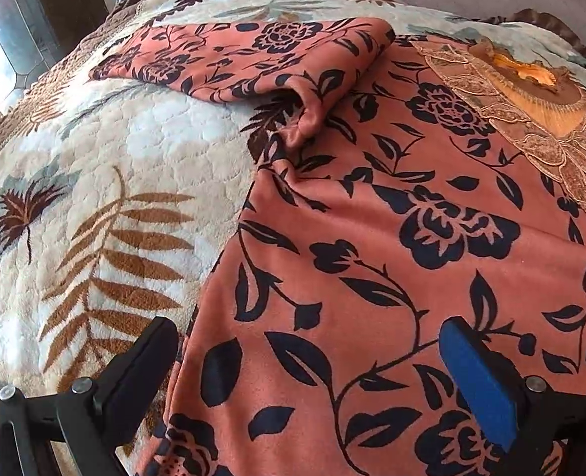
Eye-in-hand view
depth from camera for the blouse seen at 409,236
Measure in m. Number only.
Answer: 0.148
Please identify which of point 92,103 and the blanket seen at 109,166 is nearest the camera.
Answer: blanket seen at 109,166
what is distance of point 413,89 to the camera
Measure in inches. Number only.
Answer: 8.9
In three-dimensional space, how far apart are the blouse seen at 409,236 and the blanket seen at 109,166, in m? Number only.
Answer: 0.217
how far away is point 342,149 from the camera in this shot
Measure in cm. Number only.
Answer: 19.1
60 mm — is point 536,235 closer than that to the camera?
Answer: no
